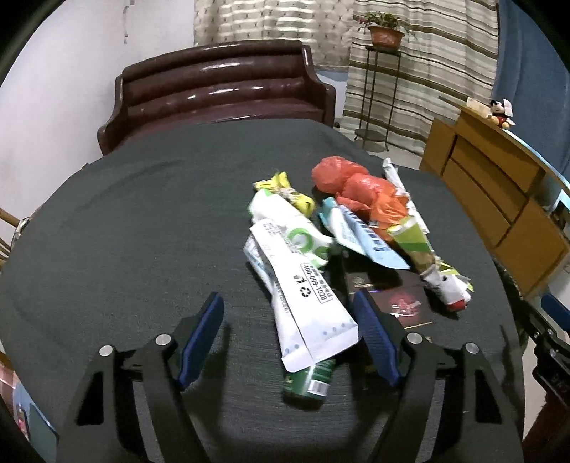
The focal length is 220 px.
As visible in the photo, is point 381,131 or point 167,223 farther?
point 381,131

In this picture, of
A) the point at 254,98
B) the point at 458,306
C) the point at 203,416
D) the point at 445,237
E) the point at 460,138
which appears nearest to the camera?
the point at 203,416

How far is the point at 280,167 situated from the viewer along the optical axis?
26.4 cm

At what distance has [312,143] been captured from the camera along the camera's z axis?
36.5 centimetres

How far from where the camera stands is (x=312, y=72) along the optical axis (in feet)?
4.87

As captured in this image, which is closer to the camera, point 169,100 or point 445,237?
point 445,237

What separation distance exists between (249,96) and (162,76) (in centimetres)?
83.1

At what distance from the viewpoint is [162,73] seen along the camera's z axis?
1230 mm

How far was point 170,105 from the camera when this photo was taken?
137.5 centimetres

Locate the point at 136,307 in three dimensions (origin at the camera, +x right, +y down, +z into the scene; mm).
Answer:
(-113, 51, 128)

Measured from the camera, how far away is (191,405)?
0.09 meters

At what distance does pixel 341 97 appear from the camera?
176.9 cm

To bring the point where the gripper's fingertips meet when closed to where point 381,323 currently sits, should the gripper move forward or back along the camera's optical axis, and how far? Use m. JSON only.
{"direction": "back", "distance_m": 0.049}

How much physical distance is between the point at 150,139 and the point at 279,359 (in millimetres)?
562

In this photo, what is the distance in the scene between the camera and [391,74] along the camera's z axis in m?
1.25

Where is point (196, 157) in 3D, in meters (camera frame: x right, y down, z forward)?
(-0.141, -0.125, 0.297)

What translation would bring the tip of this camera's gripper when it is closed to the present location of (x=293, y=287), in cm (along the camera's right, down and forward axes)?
(0.3, -1.0, -1.8)

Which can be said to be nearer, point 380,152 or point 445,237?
point 445,237

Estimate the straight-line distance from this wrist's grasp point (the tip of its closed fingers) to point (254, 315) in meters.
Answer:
0.03

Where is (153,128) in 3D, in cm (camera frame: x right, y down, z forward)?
(-102.8, -84.5, 127.1)

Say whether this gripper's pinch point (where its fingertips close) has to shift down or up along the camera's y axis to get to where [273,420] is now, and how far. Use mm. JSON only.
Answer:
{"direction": "down", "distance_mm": 62}

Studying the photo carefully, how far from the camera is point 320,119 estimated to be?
146.9 cm

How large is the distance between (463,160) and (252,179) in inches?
52.95

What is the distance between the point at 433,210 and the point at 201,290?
251 millimetres

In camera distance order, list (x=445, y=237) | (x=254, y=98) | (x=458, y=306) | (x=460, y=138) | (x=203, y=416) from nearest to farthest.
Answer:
(x=203, y=416) → (x=458, y=306) → (x=445, y=237) → (x=460, y=138) → (x=254, y=98)

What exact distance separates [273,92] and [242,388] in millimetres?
1981
